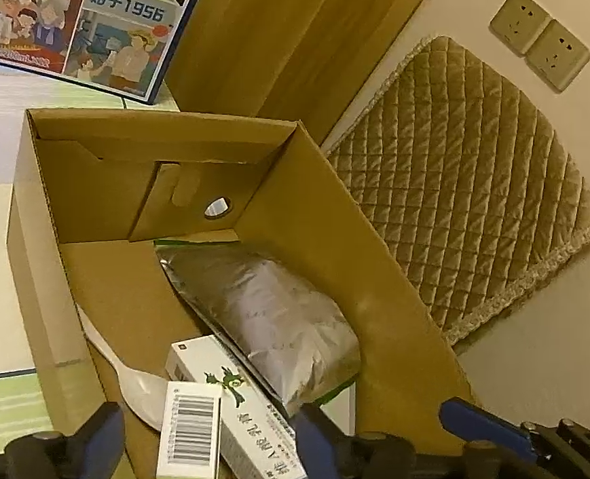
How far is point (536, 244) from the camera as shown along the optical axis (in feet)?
2.146

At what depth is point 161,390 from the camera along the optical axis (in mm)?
324

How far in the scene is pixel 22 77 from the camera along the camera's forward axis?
0.472m

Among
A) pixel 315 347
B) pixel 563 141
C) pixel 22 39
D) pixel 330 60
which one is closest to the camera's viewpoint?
pixel 315 347

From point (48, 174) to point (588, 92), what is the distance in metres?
0.715

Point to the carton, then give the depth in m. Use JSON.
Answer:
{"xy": [347, 249], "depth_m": 0.370}

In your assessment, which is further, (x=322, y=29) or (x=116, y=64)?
(x=322, y=29)

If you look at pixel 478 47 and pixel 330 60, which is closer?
pixel 478 47

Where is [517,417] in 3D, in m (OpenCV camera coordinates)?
(0.383, 0.283, 0.754)

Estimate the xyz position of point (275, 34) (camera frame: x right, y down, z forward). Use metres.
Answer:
(-0.021, -0.328, 0.764)

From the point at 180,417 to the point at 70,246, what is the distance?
221 mm

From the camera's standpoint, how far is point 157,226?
0.407 m

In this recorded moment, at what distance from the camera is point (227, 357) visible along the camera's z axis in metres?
0.339

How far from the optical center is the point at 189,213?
16.36 inches

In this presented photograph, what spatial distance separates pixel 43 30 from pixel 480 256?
64.1 centimetres

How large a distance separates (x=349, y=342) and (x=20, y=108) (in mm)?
382

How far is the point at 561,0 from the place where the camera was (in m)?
0.652

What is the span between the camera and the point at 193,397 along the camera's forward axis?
21.0 centimetres
